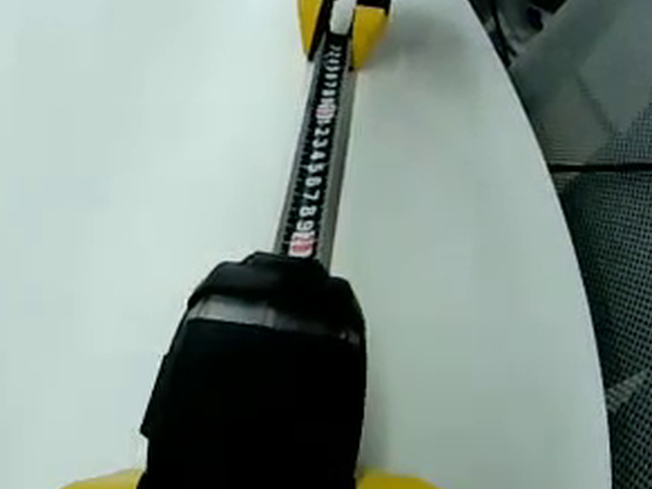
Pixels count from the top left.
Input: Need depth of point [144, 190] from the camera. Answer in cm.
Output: 22.8 cm
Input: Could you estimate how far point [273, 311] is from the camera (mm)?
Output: 105 mm
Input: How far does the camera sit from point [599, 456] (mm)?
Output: 167 mm
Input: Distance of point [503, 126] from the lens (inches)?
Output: 12.0 in
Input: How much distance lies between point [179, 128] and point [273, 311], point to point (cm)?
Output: 19.3 cm
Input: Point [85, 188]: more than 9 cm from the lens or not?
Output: yes
